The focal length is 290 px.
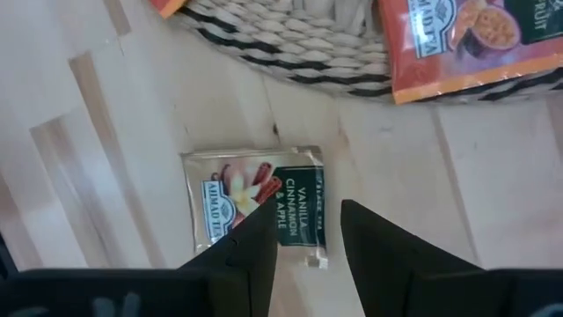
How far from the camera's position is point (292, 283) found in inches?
6.25

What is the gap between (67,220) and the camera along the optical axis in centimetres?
17.8

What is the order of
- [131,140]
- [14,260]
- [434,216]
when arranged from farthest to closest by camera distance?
[14,260], [131,140], [434,216]

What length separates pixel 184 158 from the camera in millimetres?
157

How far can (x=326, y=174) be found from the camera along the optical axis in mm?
147

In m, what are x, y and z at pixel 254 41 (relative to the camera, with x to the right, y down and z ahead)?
(-0.013, -0.057, 0.137)

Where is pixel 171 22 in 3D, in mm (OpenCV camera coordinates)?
(-58, -71, 147)

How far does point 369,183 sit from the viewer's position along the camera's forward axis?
14.3 cm

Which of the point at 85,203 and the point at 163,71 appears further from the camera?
the point at 85,203

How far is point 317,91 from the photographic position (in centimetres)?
14.0

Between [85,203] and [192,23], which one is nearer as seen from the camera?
[192,23]

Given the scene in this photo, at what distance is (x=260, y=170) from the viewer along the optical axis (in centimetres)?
14.8

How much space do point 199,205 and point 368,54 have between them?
4.52 inches

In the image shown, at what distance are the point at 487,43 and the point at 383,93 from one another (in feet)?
0.142

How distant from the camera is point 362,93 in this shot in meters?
0.133

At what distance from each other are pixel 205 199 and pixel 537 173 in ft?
0.530

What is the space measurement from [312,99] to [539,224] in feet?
0.402

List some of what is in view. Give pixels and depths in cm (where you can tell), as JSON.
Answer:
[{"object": "green-and-pale tea sachet", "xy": [256, 202]}, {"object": "wicker mat", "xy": [290, 48], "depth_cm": 13.5}]
